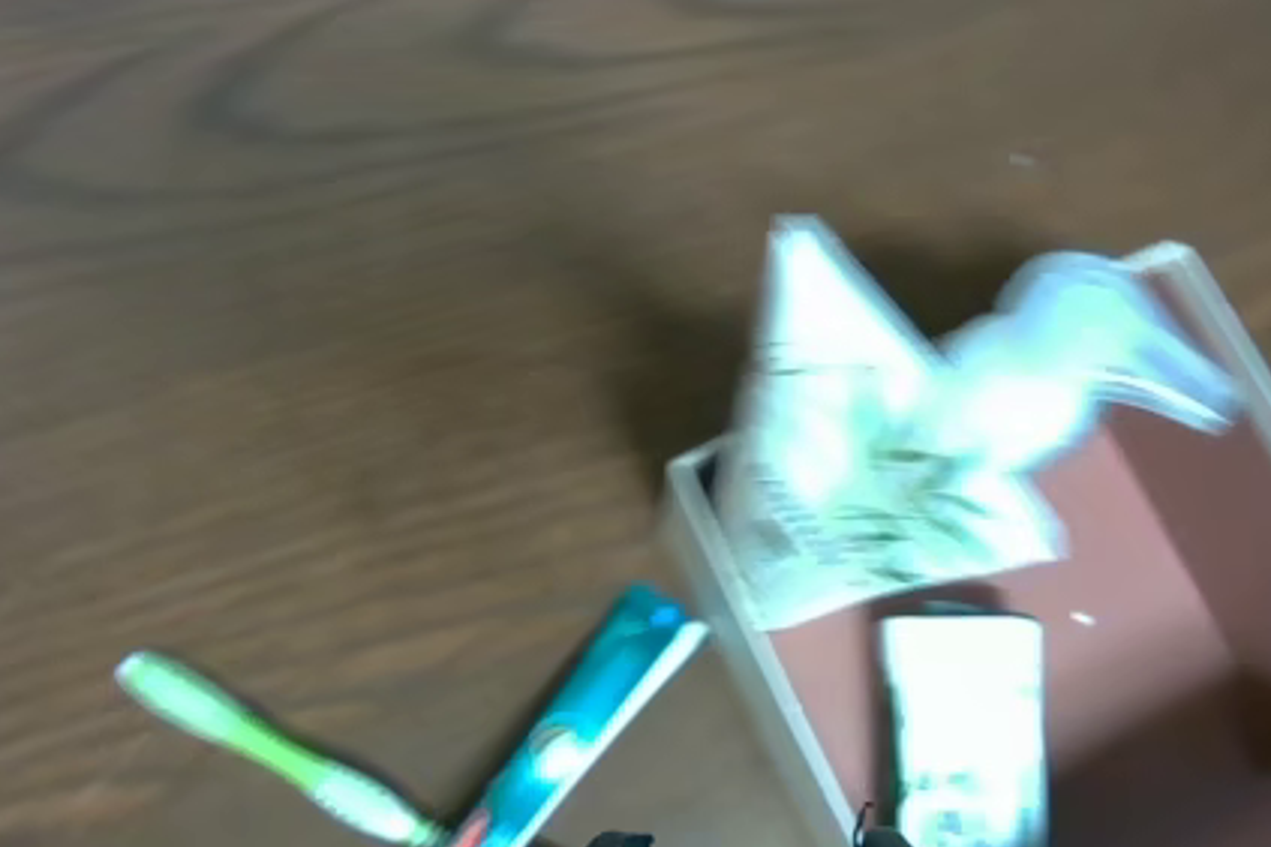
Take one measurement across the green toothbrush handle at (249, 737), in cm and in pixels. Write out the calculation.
True size: about 8.3 cm
Endpoints: (124, 662), (320, 780)
Apparent size = sqrt((320 - 124)^2 + (780 - 662)^2) = 229 px
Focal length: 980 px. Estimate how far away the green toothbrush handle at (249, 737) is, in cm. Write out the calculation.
Depth = focal length * true size / apparent size = 980 * 8.3 / 229 = 35.5 cm
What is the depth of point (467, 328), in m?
0.39
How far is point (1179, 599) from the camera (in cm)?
39.3
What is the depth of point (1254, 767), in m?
0.38
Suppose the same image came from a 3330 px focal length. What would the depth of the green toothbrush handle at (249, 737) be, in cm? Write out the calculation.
Depth = focal length * true size / apparent size = 3330 * 8.3 / 229 = 120.7 cm
